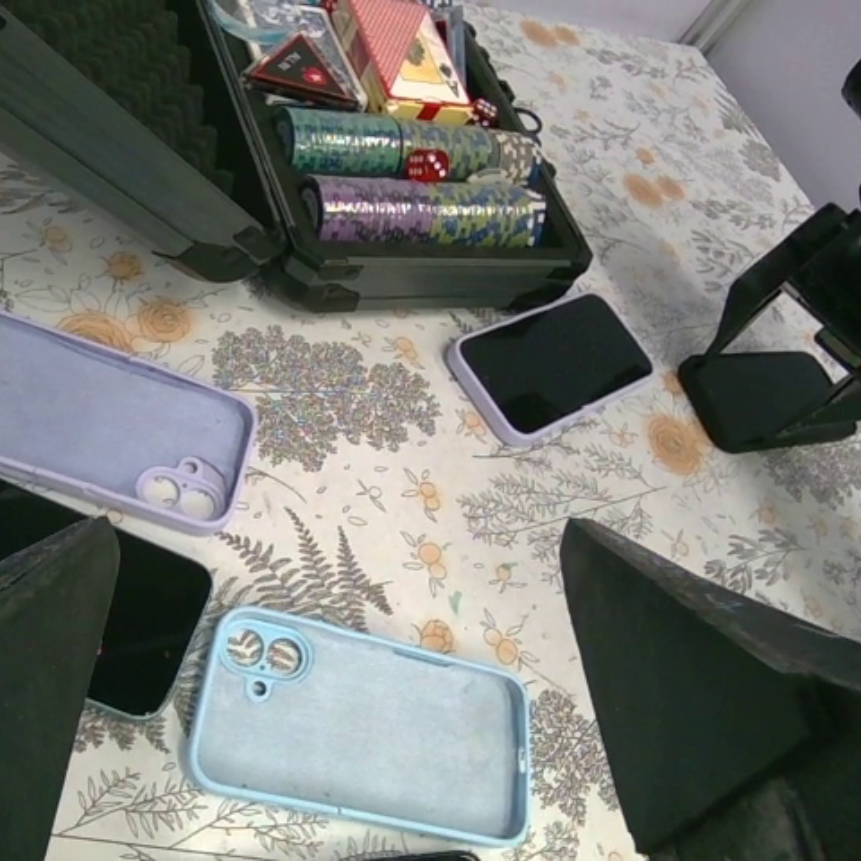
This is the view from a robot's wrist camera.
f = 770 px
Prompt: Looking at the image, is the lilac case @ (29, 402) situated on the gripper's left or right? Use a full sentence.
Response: To grasp the lilac case @ (29, 402), the jaws have to slide left.

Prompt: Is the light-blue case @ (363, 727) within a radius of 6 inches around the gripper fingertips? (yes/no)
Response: No.

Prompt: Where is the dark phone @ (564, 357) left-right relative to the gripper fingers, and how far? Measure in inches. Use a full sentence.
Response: Measured sideways from the fingers, the position of the dark phone @ (564, 357) is 5.6 inches right.

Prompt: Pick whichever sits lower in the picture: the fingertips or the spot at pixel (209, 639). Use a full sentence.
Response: In the picture, the spot at pixel (209, 639) appears lower than the fingertips.

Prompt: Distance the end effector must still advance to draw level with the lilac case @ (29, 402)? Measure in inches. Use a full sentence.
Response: Along the gripper's pointing direction, the lilac case @ (29, 402) lies ahead of the fingertips by 6.1 inches.

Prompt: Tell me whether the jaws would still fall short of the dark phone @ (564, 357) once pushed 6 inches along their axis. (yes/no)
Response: Yes.

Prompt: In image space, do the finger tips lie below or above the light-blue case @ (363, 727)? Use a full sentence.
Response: The finger tips appear above the light-blue case @ (363, 727) in the frame.

